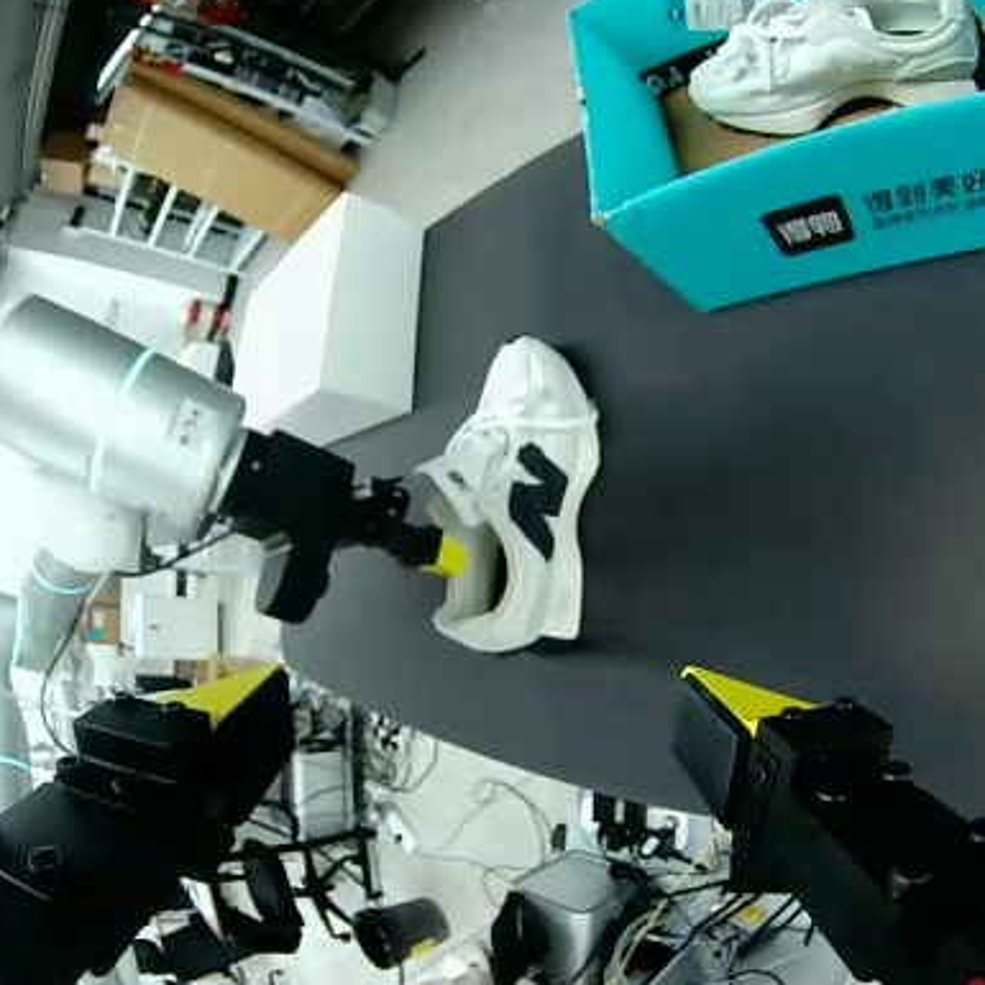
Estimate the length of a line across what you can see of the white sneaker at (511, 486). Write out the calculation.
Real size ≈ 26.8 cm
Opposite edges: (497, 354), (529, 644)
Size in pixels = √((529 - 497)² + (644 - 354)²) = 292 px
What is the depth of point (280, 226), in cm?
330.8
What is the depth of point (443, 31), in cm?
260.2
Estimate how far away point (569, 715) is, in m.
0.46
